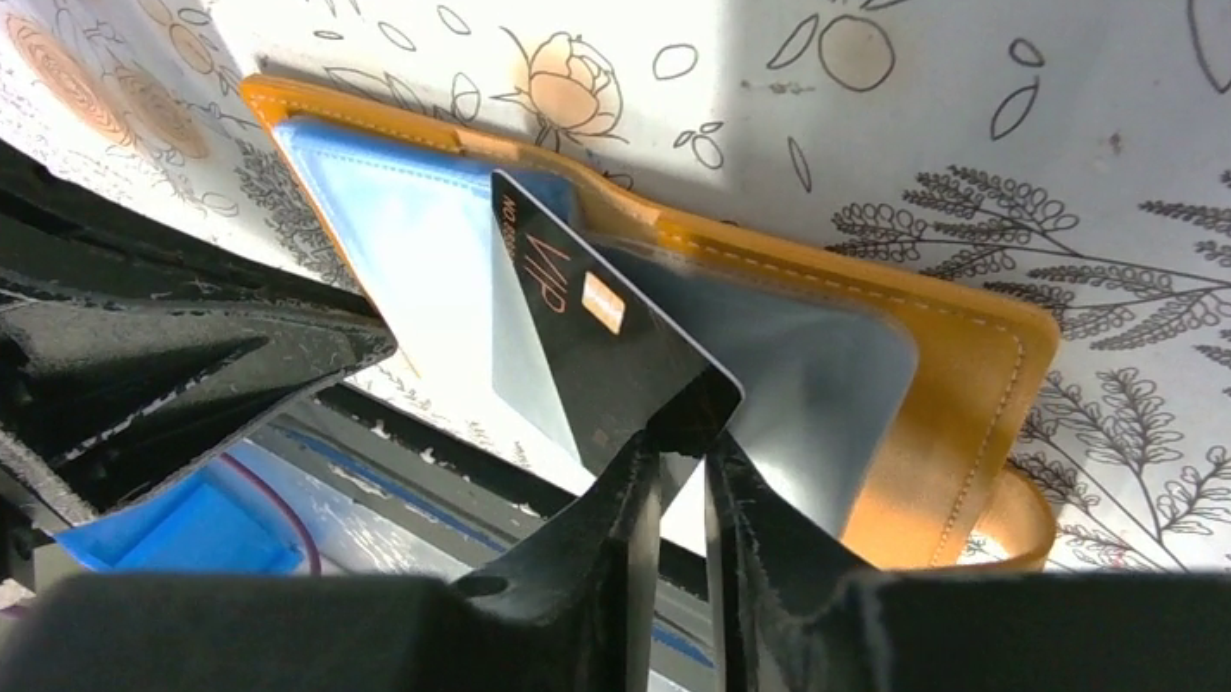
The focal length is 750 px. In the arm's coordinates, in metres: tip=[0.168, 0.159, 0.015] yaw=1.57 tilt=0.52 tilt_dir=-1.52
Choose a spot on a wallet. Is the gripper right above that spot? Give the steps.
Wallet: at (900, 447)
Spot straight below the gripper: (712, 396)
Offset right in the picture ≈ 0.038 m
Offset up in the picture ≈ 0.021 m, ignoring height (the point only appears below the landing spot because of the viewpoint)
Picture right, in the arm's axes = (cos(yaw), sin(yaw)) = (cos(1.57), sin(1.57)) = (0.001, 1.000)
Picture up, in the arm's axes = (-sin(yaw), cos(yaw)) = (-1.000, 0.001)
Move = offset right · picture right + offset up · picture up = 0.038 · (0.001, 1.000) + 0.021 · (-1.000, 0.001) = (-0.021, 0.038) m
New position = tip + move = (0.168, 0.159) + (-0.021, 0.038) = (0.147, 0.197) m
Length of the move = √((-0.021)² + 0.038²) = 0.043 m
Lined up (within 0.02 m)? 0.043 ≥ 0.02, so no
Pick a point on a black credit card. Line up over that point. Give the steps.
Black credit card: at (639, 378)
Spot straight below the gripper: (712, 396)
Offset right in the picture ≈ -0.006 m
Offset up in the picture ≈ 0.023 m
Picture right, in the arm's axes = (cos(yaw), sin(yaw)) = (cos(1.57), sin(1.57)) = (0.001, 1.000)
Picture up, in the arm's axes = (-sin(yaw), cos(yaw)) = (-1.000, 0.001)
Move = offset right · picture right + offset up · picture up = -0.006 · (0.001, 1.000) + 0.023 · (-1.000, 0.001) = (-0.023, -0.006) m
New position = tip + move = (0.168, 0.159) + (-0.023, -0.006) = (0.145, 0.153) m
Length of the move = √((-0.023)² + (-0.006)²) = 0.024 m
Lined up before the move (within 0.02 m)? 0.024 ≥ 0.02, so no
